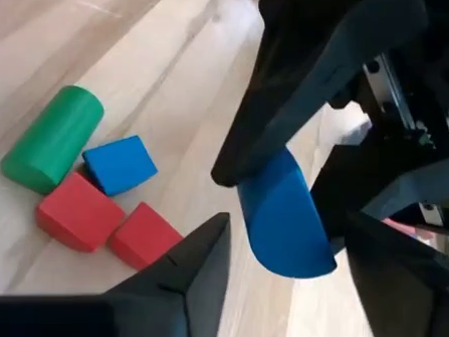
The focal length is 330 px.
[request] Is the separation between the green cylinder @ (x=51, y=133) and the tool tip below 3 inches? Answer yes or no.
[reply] no
